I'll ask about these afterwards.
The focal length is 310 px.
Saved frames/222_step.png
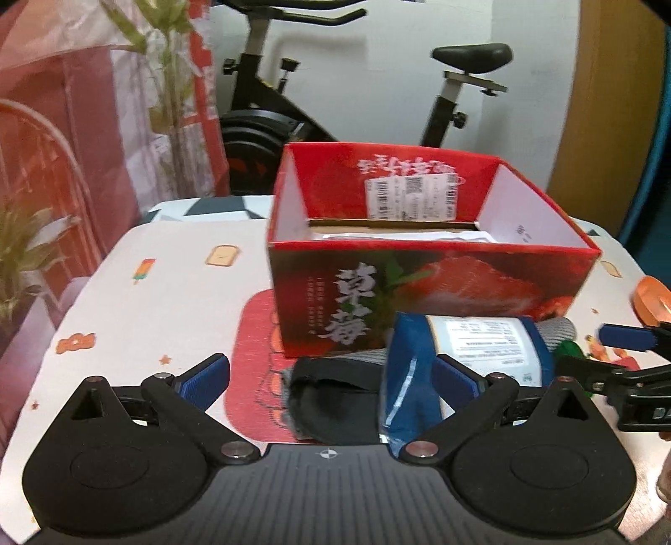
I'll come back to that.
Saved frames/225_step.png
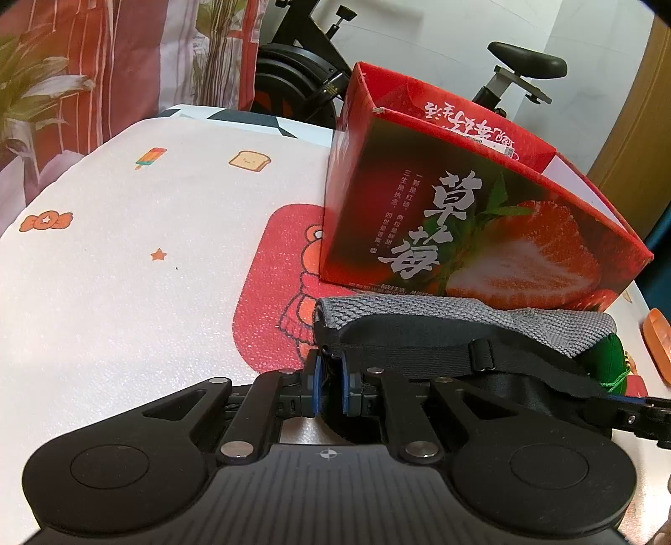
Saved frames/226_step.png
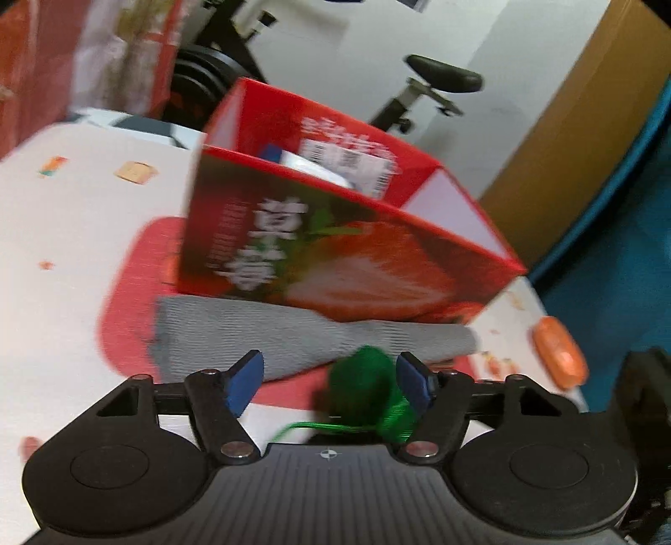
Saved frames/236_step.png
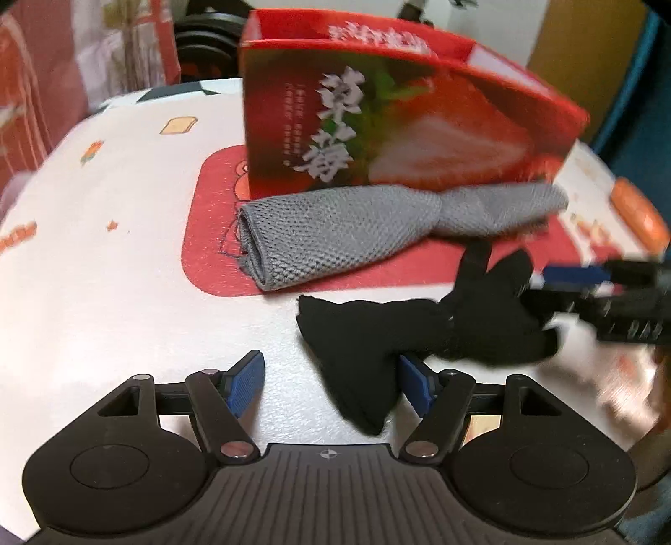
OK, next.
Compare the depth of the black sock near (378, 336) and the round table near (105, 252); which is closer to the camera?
black sock
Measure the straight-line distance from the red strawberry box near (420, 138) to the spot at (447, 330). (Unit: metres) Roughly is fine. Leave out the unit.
0.14
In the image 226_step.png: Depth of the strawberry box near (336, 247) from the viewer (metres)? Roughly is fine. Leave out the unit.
0.22
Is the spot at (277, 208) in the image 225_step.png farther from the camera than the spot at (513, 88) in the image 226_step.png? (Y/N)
N
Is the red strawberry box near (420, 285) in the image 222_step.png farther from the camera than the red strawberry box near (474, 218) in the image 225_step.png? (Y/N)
Y
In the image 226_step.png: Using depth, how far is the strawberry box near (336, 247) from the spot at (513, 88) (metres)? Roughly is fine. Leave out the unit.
0.90
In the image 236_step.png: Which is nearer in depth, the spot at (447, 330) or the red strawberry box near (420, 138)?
spot at (447, 330)
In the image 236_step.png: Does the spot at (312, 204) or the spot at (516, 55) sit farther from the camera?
spot at (516, 55)
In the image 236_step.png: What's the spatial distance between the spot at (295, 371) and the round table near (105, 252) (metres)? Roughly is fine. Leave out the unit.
0.17
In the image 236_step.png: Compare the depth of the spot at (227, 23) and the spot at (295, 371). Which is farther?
spot at (227, 23)
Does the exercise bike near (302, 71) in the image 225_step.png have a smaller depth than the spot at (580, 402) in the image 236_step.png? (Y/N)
N
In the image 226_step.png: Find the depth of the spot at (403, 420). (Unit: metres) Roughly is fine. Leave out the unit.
0.16
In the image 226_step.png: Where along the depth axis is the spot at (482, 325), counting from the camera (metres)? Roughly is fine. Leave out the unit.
0.41
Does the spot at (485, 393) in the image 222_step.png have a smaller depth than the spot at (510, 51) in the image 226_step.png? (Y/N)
Y
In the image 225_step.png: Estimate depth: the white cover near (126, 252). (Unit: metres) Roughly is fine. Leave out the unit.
0.20
